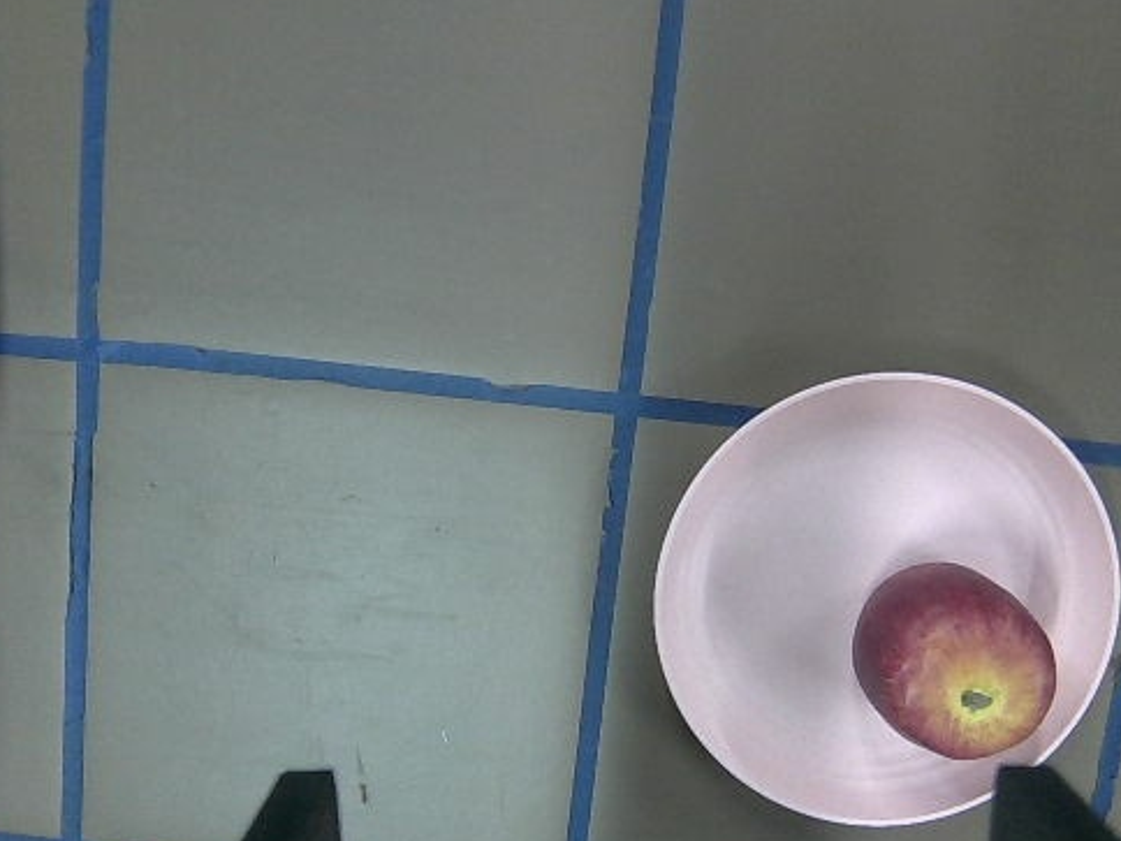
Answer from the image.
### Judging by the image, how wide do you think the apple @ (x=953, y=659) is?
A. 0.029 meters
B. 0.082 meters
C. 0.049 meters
B.

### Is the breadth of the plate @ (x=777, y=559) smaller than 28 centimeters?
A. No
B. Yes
B.

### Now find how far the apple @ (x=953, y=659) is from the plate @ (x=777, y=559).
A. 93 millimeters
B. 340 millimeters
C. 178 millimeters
A.

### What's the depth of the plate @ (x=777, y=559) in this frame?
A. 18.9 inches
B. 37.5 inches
A.

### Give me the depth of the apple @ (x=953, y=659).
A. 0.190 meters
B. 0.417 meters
B.

